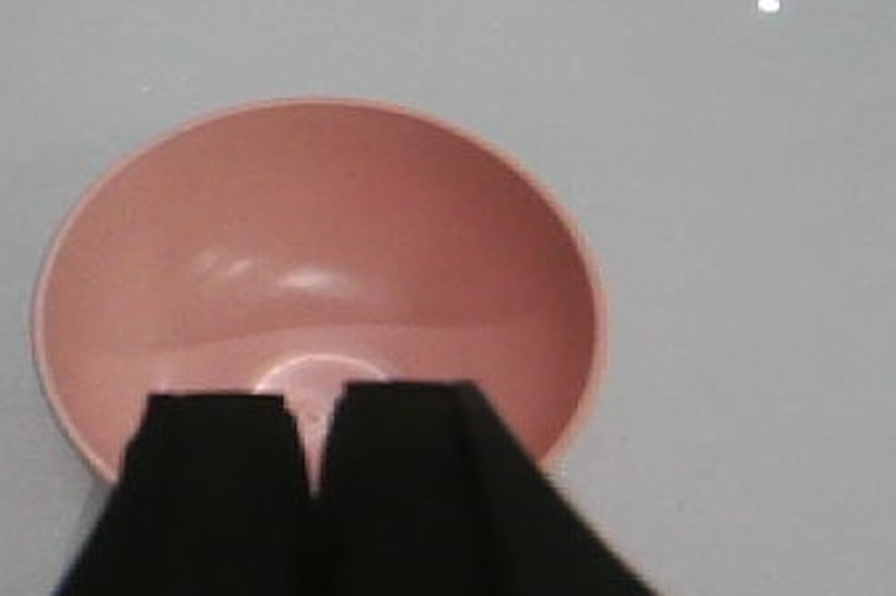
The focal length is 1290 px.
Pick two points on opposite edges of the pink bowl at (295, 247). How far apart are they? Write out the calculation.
True size ~ 15.0 cm
Opposite edges: (36, 296), (595, 272)
Size in the image = sqrt((595 - 36)**2 + (296 - 272)**2) = 560 px
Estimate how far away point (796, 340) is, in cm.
38.0
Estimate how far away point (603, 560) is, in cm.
8.8
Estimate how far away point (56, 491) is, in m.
0.352
